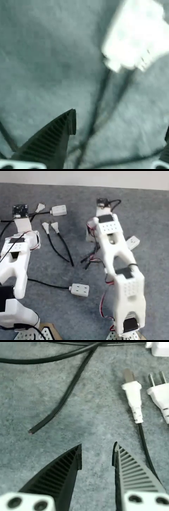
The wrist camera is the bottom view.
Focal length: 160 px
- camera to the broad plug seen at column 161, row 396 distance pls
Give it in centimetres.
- 15.2 centimetres.
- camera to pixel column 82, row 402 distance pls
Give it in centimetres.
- 16.6 centimetres.
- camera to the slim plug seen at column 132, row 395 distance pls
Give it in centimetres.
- 14.9 centimetres.
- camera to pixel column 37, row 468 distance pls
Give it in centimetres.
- 15.7 centimetres.
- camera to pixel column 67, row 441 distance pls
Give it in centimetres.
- 16.0 centimetres.
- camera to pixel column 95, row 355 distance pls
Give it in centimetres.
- 17.4 centimetres.
